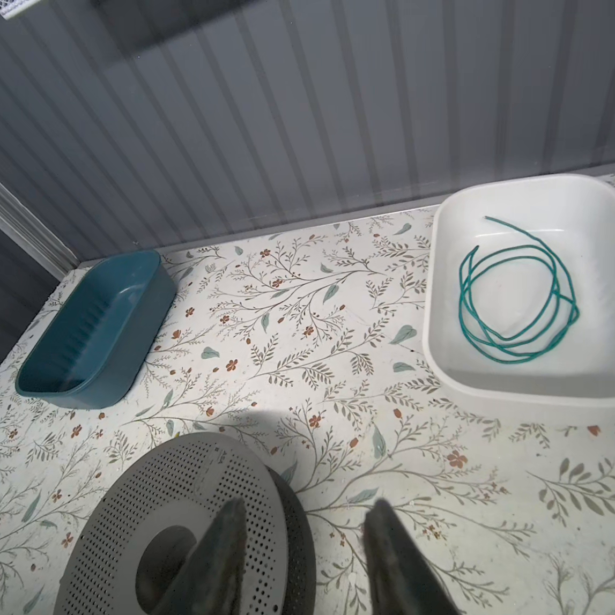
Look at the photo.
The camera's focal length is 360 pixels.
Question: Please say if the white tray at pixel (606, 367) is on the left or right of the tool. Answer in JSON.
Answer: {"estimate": "right"}

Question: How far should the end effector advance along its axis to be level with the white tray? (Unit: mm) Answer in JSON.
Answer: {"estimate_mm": 191}

